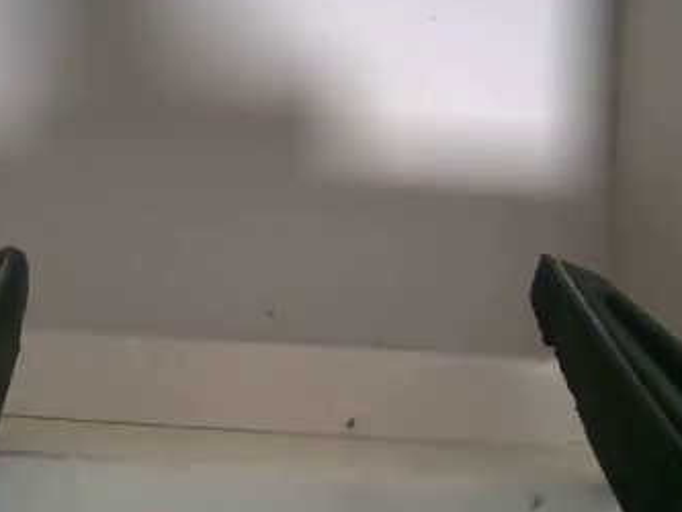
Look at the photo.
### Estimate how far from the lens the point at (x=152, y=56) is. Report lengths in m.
About 0.283 meters.

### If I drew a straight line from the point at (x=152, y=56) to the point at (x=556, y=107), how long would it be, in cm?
They're about 17.6 centimeters apart.

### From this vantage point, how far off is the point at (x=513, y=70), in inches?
Depth: 12.2 inches.

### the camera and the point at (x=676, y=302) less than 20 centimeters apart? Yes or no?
no

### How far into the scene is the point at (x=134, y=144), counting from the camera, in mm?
Depth: 278 millimeters.

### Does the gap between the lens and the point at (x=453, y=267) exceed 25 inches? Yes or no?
no

